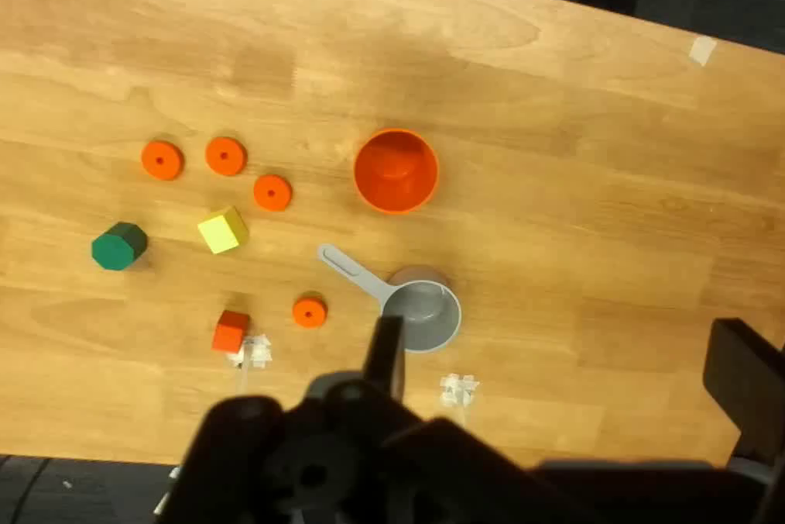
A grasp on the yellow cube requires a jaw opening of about 4.0 centimetres.
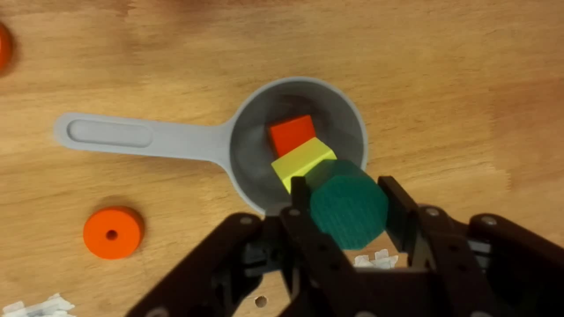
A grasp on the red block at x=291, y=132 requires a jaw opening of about 1.8 centimetres.
